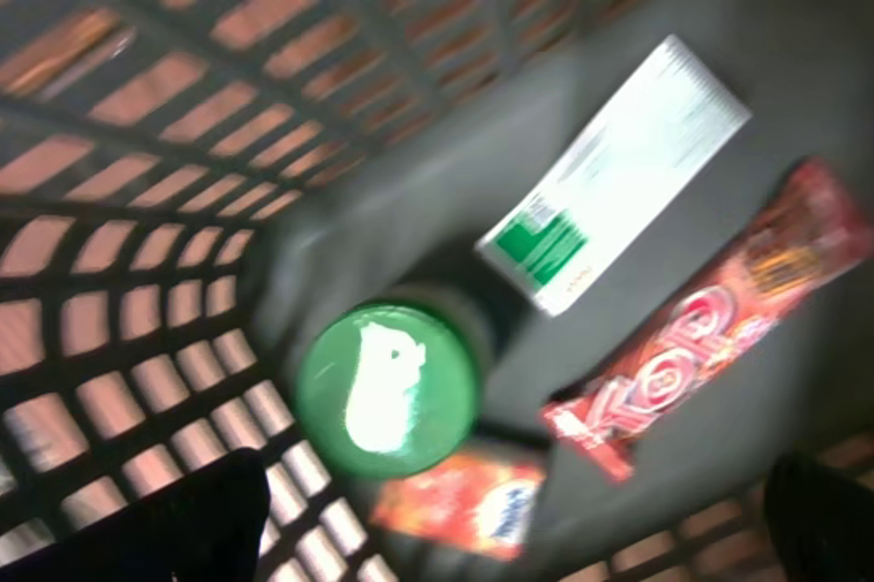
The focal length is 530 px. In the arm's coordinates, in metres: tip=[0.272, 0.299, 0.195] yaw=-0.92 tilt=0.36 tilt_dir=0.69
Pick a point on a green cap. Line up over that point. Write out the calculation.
Green cap: at (387, 390)
Spot straight below the gripper: (515, 323)
Error right in the image ≈ -0.044 m
Error up in the image ≈ -0.010 m
Image right, in the arm's axes = (cos(yaw), sin(yaw)) = (cos(-0.92), sin(-0.92)) = (0.606, -0.796)
Image up, in the arm's axes = (-sin(yaw), cos(yaw)) = (0.796, 0.606)
Move = error right × image right + error up × image up = -0.044 × (0.606, -0.796) + (-0.010) × (0.796, 0.606) = (-0.035, 0.029) m
New position = tip + move = (0.272, 0.299) + (-0.035, 0.029) = (0.237, 0.328) m
Distance to move = √((-0.035)² + 0.029²) = 0.045 m
Lined up already (within 0.02 m)? 0.045 ≥ 0.02, so no
